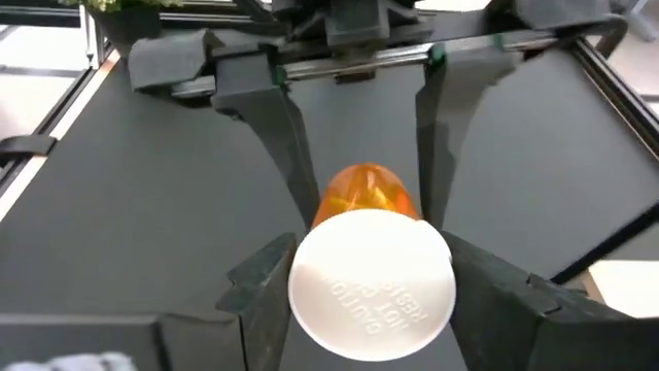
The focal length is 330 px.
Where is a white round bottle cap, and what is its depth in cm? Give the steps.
Pixel: (372, 279)
Opposite edges: (288, 285), (454, 285)
Apparent size = 454 - 288 = 166 px
Actual size ≈ 4.2 cm
Distance from the camera = focal length × actual size / apparent size = 330 × 4.2 / 166 = 8.3 cm
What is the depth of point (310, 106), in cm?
42.6
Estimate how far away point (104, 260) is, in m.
0.29
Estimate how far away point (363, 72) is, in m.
0.15
